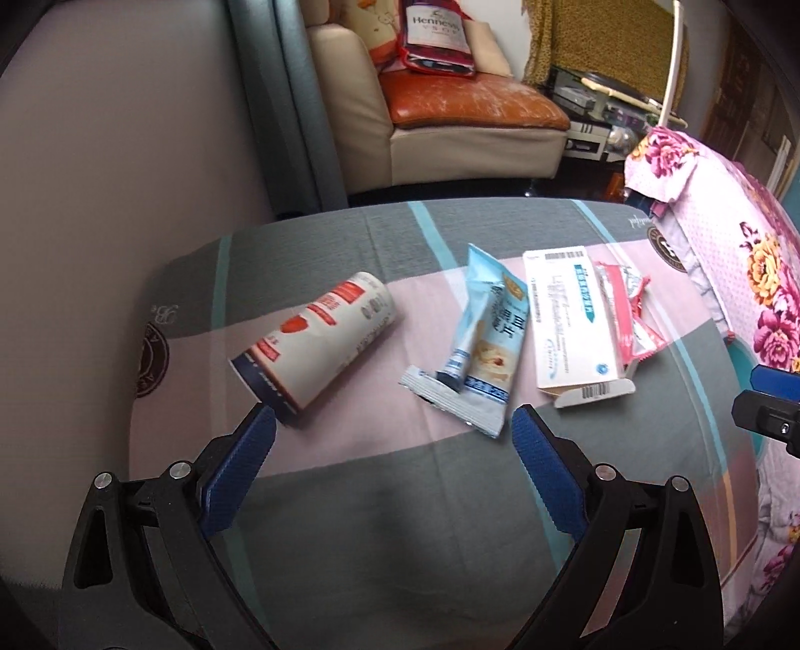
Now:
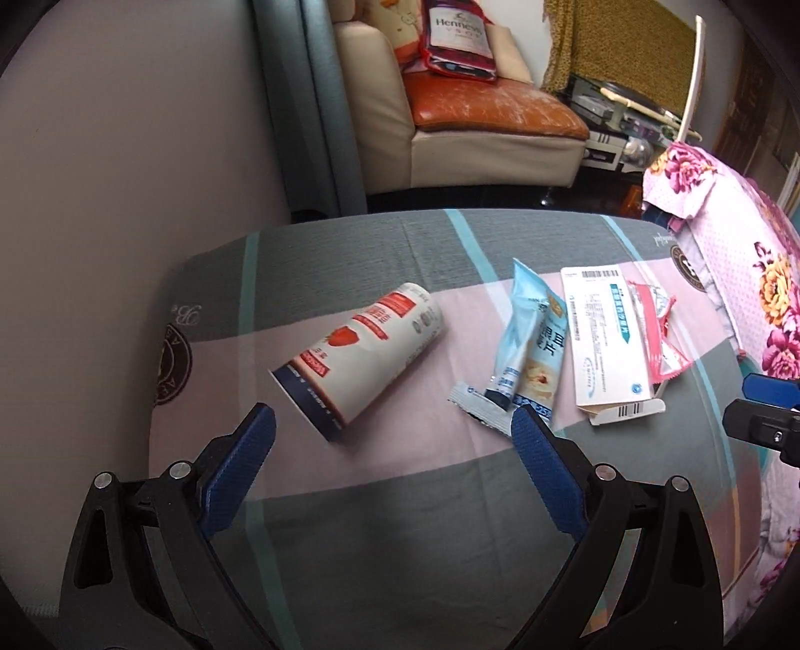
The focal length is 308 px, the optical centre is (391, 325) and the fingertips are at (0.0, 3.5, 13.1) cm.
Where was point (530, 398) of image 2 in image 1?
[484, 380]
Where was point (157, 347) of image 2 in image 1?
[139, 344]
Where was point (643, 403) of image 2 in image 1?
[609, 384]
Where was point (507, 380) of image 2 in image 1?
[455, 362]
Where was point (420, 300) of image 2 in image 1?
[369, 287]
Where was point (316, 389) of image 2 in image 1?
[268, 373]
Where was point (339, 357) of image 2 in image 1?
[290, 343]
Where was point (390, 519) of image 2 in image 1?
[348, 503]
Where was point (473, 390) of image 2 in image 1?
[425, 373]
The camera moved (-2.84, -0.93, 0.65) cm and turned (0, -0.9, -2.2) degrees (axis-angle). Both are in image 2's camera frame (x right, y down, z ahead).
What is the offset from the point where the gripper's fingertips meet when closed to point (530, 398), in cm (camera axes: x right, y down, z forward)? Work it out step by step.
In image 1: (484, 380)
Lens distortion: too large to triangulate
Estimated depth ≈ 17.7 cm
Right of the camera ≈ 8.8 cm
Down from the camera ≈ 4.6 cm
From the fingertips = (right, down, depth) − fingertips = (8.8, 4.6, 17.7) − (0.0, 3.5, 13.1) = (8.8, 1.1, 4.6) cm
Would closing now pinch that exact spot? no
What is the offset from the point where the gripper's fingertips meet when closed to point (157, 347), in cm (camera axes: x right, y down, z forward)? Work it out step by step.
In image 1: (139, 344)
Lens distortion: too large to triangulate
Estimated depth ≈ 21.8 cm
Right of the camera ≈ -21.0 cm
Down from the camera ≈ 1.9 cm
From the fingertips = (right, down, depth) − fingertips = (-21.0, 1.9, 21.8) − (0.0, 3.5, 13.1) = (-21.0, -1.6, 8.7) cm
Would closing now pinch that exact spot? no
